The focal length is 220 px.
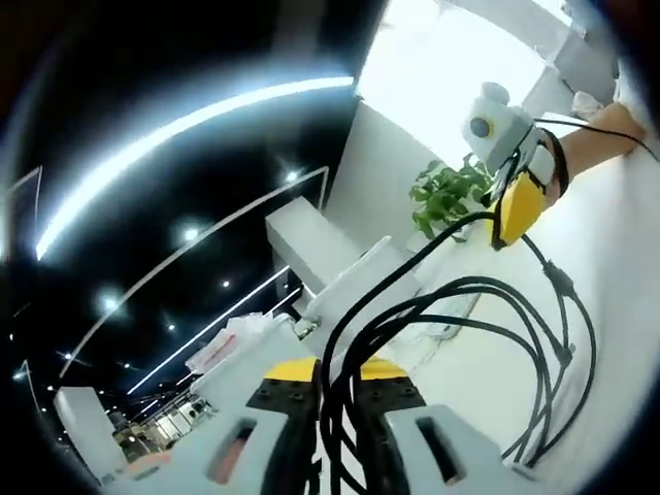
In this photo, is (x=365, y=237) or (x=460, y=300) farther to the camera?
(x=365, y=237)

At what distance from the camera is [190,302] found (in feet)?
11.357

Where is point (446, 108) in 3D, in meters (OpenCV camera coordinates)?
(1.187, -1.562, 1.789)

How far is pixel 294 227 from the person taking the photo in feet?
10.522

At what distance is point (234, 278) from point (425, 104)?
4455 millimetres

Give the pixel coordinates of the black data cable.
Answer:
(476, 325)

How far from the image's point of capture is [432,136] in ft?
7.023

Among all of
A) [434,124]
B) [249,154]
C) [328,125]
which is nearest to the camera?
[434,124]

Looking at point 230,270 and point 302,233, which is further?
point 230,270

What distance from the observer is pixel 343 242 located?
3.245 metres

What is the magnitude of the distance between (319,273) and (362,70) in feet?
9.458

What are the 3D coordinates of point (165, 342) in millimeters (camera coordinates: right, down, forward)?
(-3861, 2052, 3411)

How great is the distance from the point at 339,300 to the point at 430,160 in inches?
94.89

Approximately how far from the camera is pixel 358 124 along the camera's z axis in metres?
2.835

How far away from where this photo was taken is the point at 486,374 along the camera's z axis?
16.8 centimetres

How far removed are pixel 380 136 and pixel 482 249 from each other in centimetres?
272.2

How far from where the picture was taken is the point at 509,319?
0.205 m

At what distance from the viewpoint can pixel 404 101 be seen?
209.2 cm

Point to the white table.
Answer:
[620,268]
